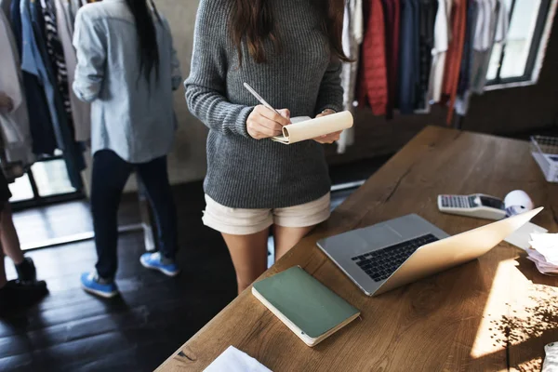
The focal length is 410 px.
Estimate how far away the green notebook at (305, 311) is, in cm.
84.8
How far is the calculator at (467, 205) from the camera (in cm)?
123.5
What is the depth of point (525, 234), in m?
1.112
